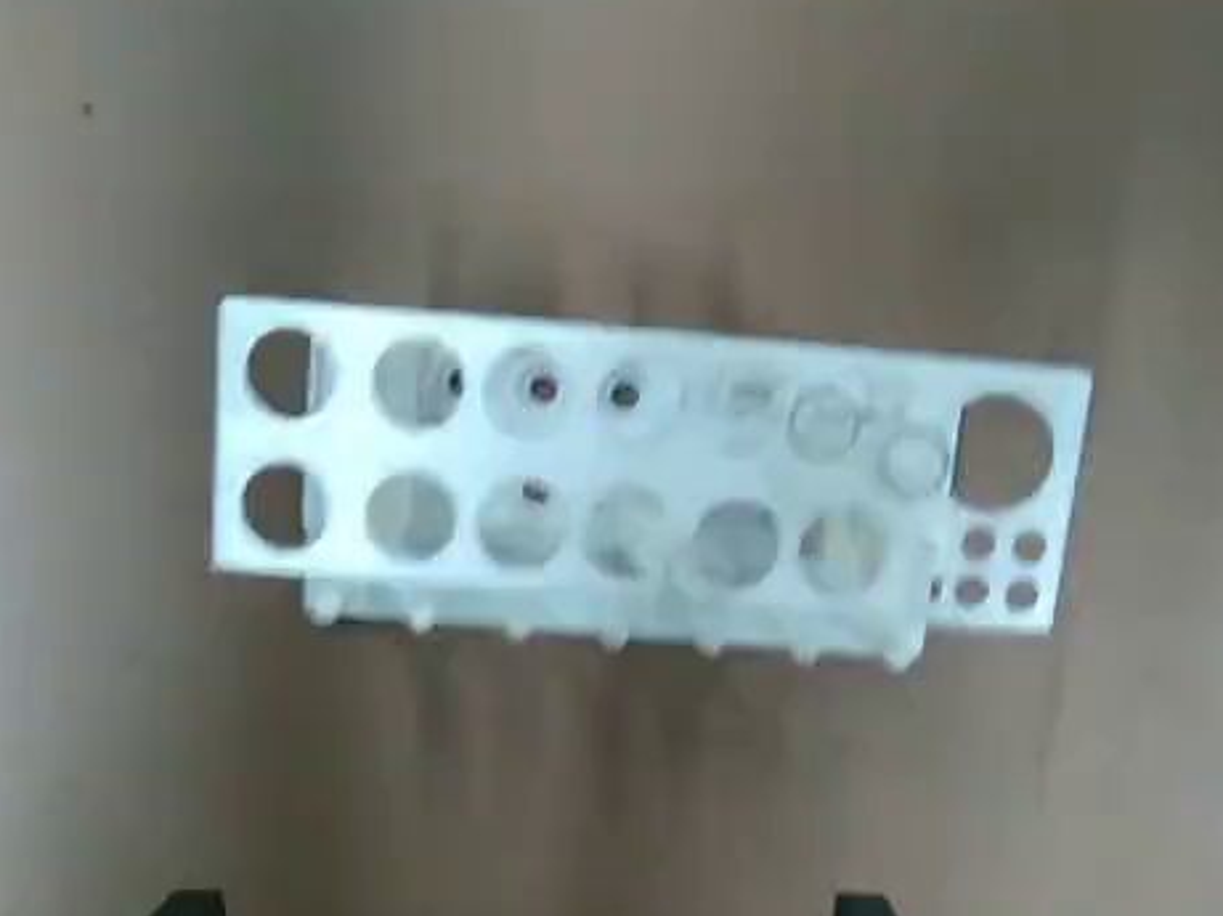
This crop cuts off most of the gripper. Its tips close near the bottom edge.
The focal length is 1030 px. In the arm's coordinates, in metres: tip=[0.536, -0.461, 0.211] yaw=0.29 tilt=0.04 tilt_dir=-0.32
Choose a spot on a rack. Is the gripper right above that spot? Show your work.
Rack: at (640, 479)
Going straight down, the gripper lands at: (557, 626)
Error right in the picture ≈ 0.023 m
Error up in the picture ≈ 0.058 m
Picture right, in the arm's axes = (cos(yaw), sin(yaw)) = (cos(0.29), sin(0.29)) = (0.958, 0.286)
Picture up, in the arm's axes = (-sin(yaw), cos(yaw)) = (-0.286, 0.958)
Move = error right × picture right + error up × picture up = 0.023 × (0.958, 0.286) + 0.058 × (-0.286, 0.958) = (0.005, 0.062) m
Target = tip + move = (0.536, -0.461) + (0.005, 0.062) = (0.541, -0.399) m
Length of the move = √(0.005² + 0.062²) = 0.062 m
Lined up (within 0.02 m)? 0.062 ≥ 0.02, so no
